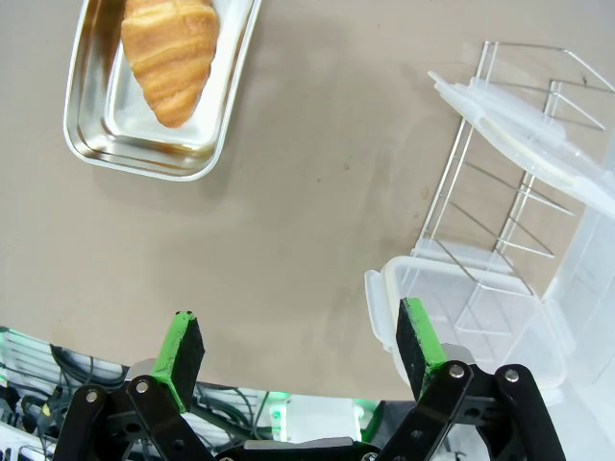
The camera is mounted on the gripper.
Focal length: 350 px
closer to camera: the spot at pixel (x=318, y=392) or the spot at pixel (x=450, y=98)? The spot at pixel (x=450, y=98)
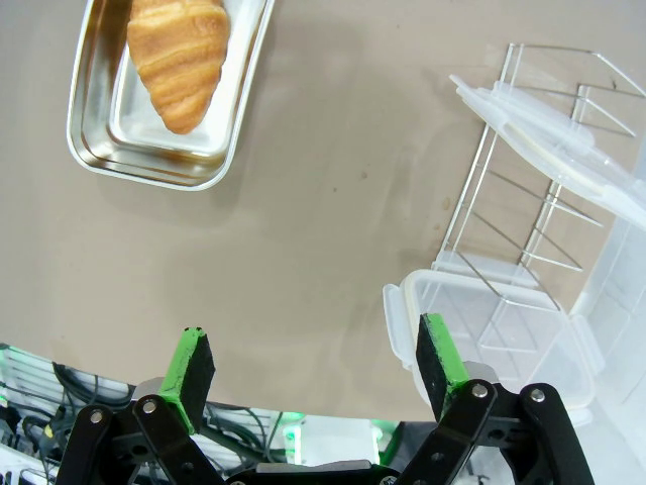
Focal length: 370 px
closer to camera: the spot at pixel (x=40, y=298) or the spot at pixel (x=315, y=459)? The spot at pixel (x=40, y=298)
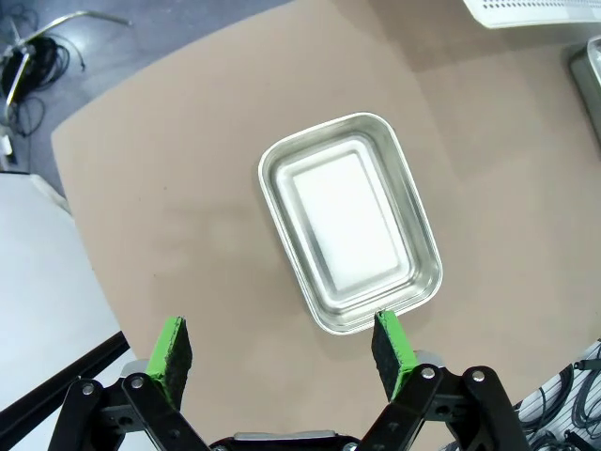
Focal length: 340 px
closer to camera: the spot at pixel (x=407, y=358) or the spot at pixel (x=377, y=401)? The spot at pixel (x=407, y=358)
